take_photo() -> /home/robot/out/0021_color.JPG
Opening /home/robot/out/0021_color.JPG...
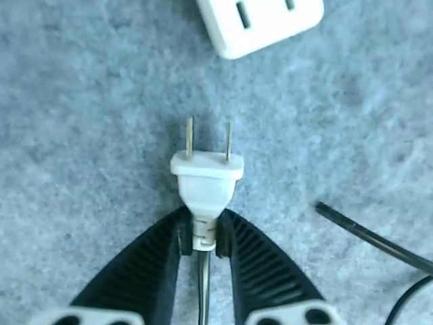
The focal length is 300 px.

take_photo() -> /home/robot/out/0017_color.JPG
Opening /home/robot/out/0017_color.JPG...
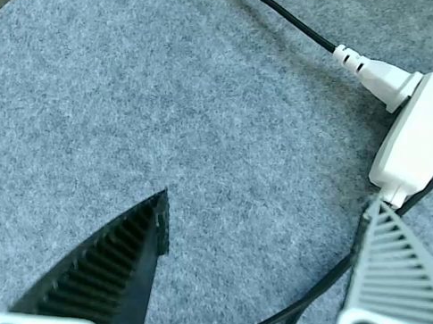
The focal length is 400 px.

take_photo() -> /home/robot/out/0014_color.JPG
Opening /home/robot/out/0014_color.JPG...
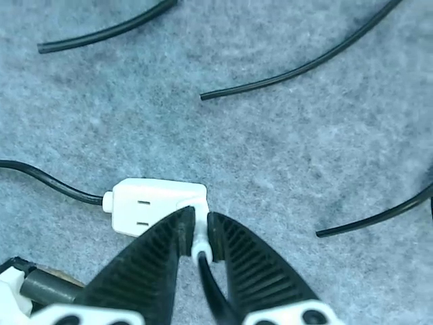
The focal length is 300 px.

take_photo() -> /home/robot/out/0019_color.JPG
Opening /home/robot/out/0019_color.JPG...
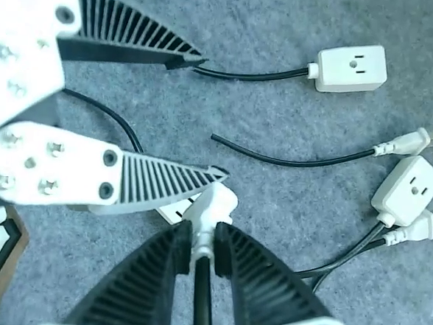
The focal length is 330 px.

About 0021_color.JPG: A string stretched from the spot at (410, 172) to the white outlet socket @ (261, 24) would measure 0.079m.
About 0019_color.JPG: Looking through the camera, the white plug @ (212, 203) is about 0.131m away.
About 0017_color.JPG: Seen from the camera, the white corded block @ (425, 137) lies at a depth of 0.161m.
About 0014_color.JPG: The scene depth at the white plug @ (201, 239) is 0.117m.
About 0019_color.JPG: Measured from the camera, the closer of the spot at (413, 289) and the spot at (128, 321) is the spot at (128, 321).
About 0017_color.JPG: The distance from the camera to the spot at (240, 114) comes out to 0.200m.
